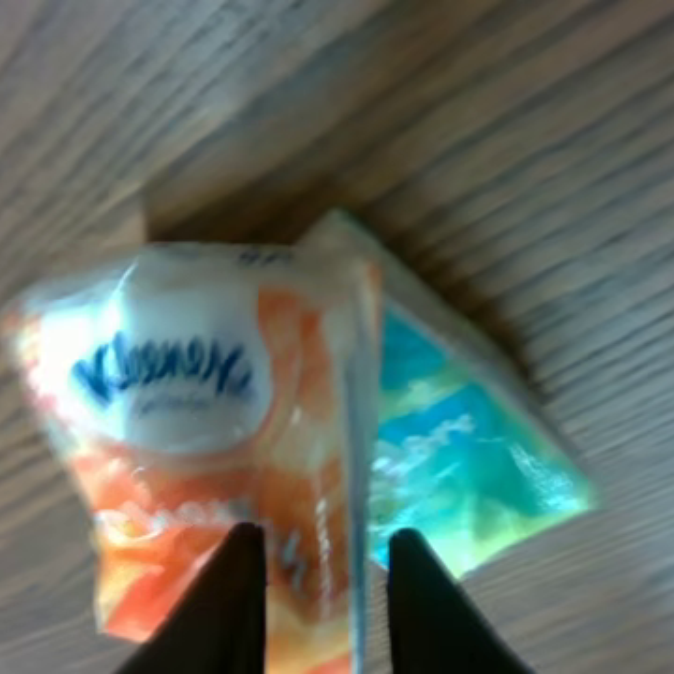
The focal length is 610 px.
Measure how far the packet at (195,349) is from the gripper's fingertips.
A) 4.0 centimetres
B) 2.5 centimetres
C) 6.2 centimetres
D) 9.7 centimetres
-> A
